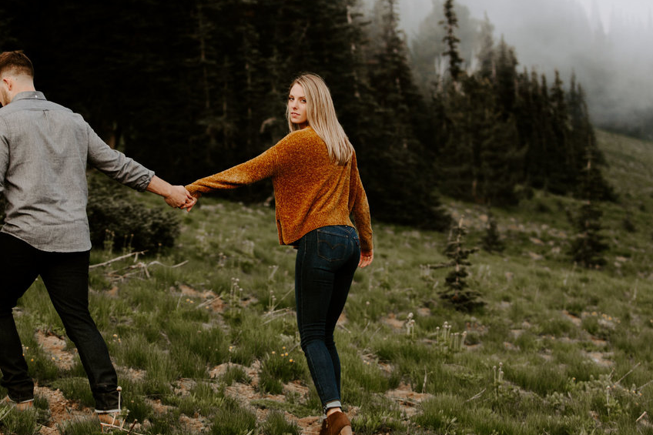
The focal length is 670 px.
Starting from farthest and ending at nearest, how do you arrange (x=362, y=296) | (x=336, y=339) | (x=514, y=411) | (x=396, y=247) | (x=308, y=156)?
(x=396, y=247) > (x=362, y=296) > (x=336, y=339) > (x=514, y=411) > (x=308, y=156)

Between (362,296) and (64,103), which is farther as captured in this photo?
(64,103)

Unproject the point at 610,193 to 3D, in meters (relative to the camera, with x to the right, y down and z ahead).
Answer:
(26.82, -2.54, 68.07)

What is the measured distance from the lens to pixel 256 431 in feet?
19.1

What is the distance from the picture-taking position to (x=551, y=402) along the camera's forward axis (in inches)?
318

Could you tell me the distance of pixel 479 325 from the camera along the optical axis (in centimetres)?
1195

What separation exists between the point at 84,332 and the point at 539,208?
2099 inches

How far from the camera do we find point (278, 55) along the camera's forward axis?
34948mm

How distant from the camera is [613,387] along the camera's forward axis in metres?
8.77

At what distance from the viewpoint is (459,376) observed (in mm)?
8303

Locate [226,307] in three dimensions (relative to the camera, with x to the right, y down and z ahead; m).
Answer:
(-1.49, 1.31, 9.96)

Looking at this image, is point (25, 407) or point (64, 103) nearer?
point (25, 407)

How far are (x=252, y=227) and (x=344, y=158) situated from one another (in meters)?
14.6

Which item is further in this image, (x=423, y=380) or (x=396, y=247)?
(x=396, y=247)

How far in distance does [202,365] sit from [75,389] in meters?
1.69

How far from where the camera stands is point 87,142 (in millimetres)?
5006

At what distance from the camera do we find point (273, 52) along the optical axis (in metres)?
34.0

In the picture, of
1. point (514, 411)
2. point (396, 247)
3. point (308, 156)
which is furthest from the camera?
point (396, 247)

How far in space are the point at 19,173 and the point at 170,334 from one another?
3878 millimetres

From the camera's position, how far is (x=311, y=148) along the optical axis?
16.3 ft

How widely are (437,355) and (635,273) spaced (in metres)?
25.1

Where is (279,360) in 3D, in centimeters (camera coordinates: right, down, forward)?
(-54, 156, 756)

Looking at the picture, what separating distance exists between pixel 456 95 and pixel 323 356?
5850 cm
